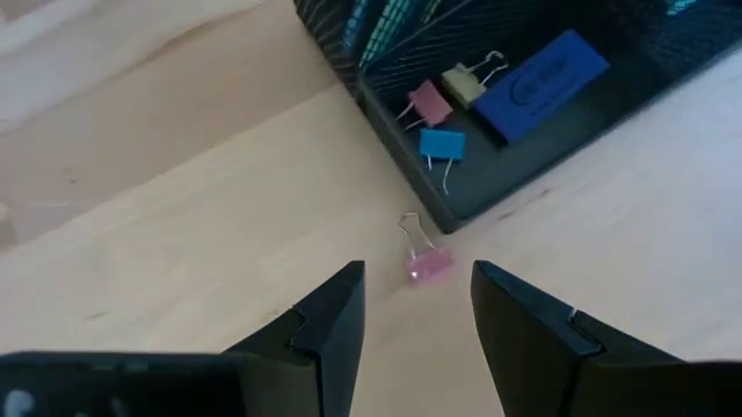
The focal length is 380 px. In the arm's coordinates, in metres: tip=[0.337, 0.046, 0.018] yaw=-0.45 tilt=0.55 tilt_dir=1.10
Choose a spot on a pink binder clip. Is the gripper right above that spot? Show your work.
Pink binder clip: pixel (428, 265)
Where the gripper would land: (401, 279)
Error right in the picture ≈ 0.010 m
Error up in the picture ≈ 0.005 m
Picture right, in the arm's axes = (cos(yaw), sin(yaw)) = (cos(-0.45), sin(-0.45)) = (0.900, -0.435)
Picture up, in the arm's axes = (-sin(yaw), cos(yaw)) = (0.435, 0.900)
Move = error right × picture right + error up × picture up = 0.010 × (0.900, -0.435) + 0.005 × (0.435, 0.900) = (0.011, 0.000) m
Goal = tip + move = (0.337, 0.046) + (0.011, 0.000) = (0.348, 0.046) m
Length of the move = √(0.011² + 0.000²) = 0.011 m
Lined up (within 0.02 m)? 0.011 < 0.02, so yes
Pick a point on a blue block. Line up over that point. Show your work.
Blue block: pixel (539, 80)
Where the gripper would land: (401, 279)
Error right in the picture ≈ 0.051 m
Error up in the picture ≈ 0.072 m
Picture right, in the arm's axes = (cos(yaw), sin(yaw)) = (cos(-0.45), sin(-0.45)) = (0.900, -0.435)
Picture up, in the arm's axes = (-sin(yaw), cos(yaw)) = (0.435, 0.900)
Move = error right × picture right + error up × picture up = 0.051 × (0.900, -0.435) + 0.072 × (0.435, 0.900) = (0.077, 0.043) m
Goal = tip + move = (0.337, 0.046) + (0.077, 0.043) = (0.414, 0.089) m
Length of the move = √(0.077² + 0.043²) = 0.088 m
Lined up already (within 0.02 m)? 0.088 ≥ 0.02, so no
